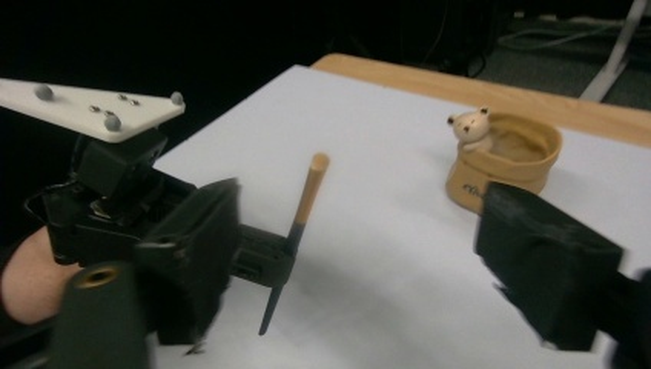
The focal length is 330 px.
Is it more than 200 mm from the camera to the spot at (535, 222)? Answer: No
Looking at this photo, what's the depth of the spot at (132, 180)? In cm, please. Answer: 18.9 cm
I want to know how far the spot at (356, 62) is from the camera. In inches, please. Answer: 24.9 in
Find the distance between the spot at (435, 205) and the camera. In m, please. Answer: 0.340 m
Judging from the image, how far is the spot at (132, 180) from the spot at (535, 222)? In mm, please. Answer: 195 mm
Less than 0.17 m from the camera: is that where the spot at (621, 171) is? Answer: No
